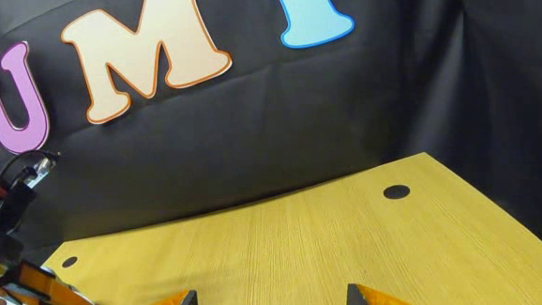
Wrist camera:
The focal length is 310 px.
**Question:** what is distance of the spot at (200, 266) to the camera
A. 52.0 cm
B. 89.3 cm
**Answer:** A. 52.0 cm

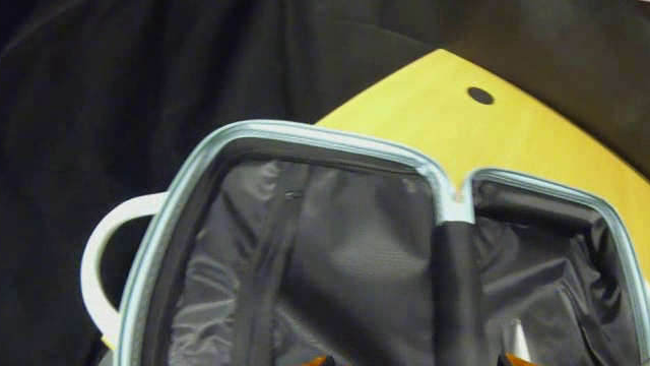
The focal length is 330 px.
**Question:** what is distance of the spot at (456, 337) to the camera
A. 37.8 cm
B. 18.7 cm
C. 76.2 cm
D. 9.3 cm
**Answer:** B. 18.7 cm

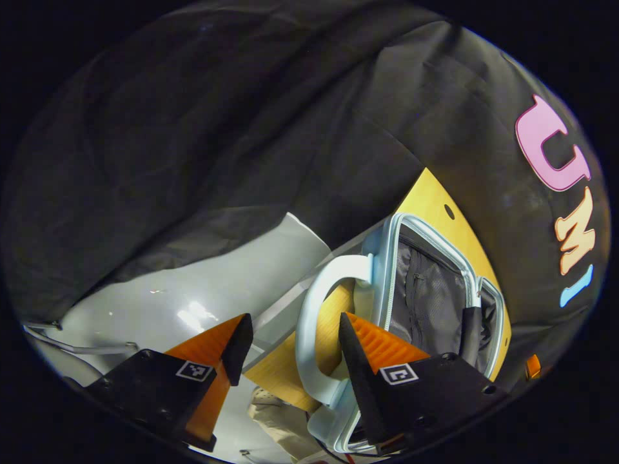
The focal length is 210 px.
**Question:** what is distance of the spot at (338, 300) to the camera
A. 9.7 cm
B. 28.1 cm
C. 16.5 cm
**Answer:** C. 16.5 cm

